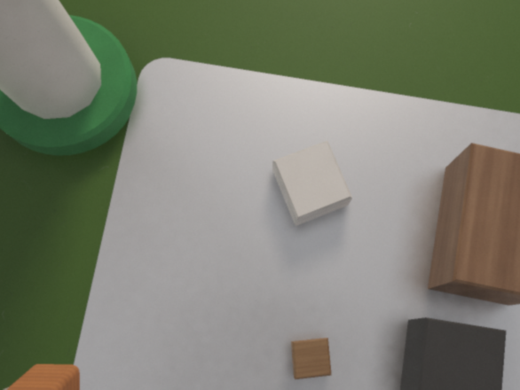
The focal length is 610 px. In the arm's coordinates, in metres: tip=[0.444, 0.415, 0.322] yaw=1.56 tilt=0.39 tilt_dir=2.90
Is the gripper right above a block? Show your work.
Block: pixel (311, 358)
Going straight down, the gripper lands at: (286, 354)
Gap right in the image ~ 0.014 m
Gap up in the image ~ -0.002 m
Image right, in the arm's axes = (cos(yaw), sin(yaw)) = (cos(1.56), sin(1.56)) = (0.011, 1.000)
Image up, in the arm's axes = (-sin(yaw), cos(yaw)) = (-1.000, 0.011)
Move = gap right * image right + gap up * image up = 0.014 * (0.011, 1.000) + (-0.002) * (-1.000, 0.011) = (0.002, 0.014) m
Target = tip + move = (0.444, 0.415) + (0.002, 0.014) = (0.446, 0.429) m
Length of the move = sqrt(0.002**2 + 0.014**2) = 0.014 m
Lined up (within 0.02 m)? 0.014 < 0.02, so yes
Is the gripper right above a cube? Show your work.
Cube: pixel (452, 356)
Going straight down, the gripper lands at: (286, 354)
Gap right in the image ~ 0.091 m
Gap up in the image ~ 0.002 m
Image right, in the arm's axes = (cos(yaw), sin(yaw)) = (cos(1.56), sin(1.56)) = (0.011, 1.000)
Image up, in the arm's axes = (-sin(yaw), cos(yaw)) = (-1.000, 0.011)
Move = gap right * image right + gap up * image up = 0.091 * (0.011, 1.000) + 0.002 * (-1.000, 0.011) = (-0.001, 0.091) m
Target = tip + move = (0.444, 0.415) + (-0.001, 0.091) = (0.443, 0.506) m
Length of the move = sqrt((-0.001)**2 + 0.091**2) = 0.091 m
Lined up (within 0.02 m)? 0.091 >= 0.02, so no
